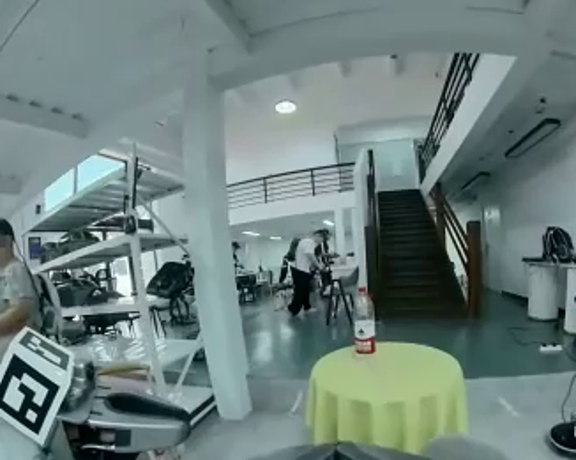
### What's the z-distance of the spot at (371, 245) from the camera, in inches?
135.5 in

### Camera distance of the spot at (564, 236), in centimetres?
204.5 cm

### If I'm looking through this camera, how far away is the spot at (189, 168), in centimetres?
202.4 cm

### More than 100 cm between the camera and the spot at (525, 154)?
Yes

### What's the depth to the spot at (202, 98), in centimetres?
206.5 cm

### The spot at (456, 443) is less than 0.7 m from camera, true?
Yes

